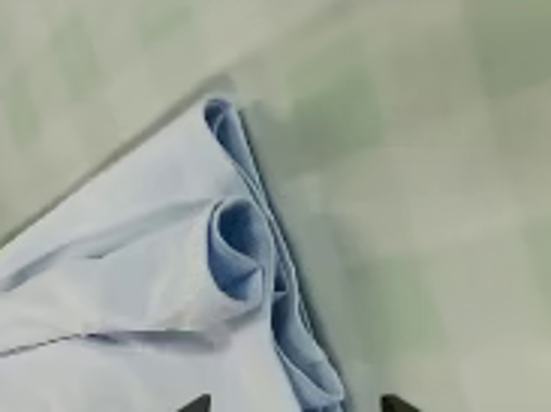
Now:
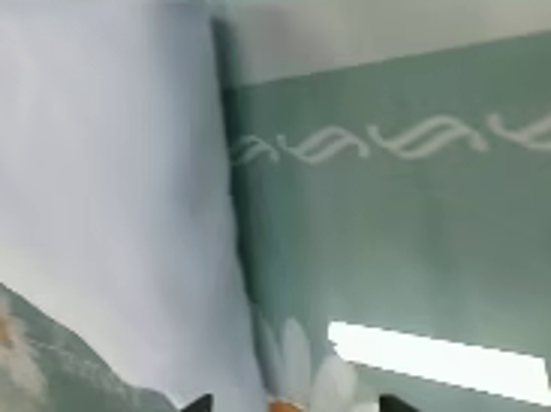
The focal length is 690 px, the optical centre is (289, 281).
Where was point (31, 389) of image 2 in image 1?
out of view
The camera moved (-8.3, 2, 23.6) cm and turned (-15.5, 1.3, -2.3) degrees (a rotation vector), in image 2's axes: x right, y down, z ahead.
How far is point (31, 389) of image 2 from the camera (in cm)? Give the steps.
In image 1: out of view, so can't triangulate
Depth by eye ~ 53.5 cm
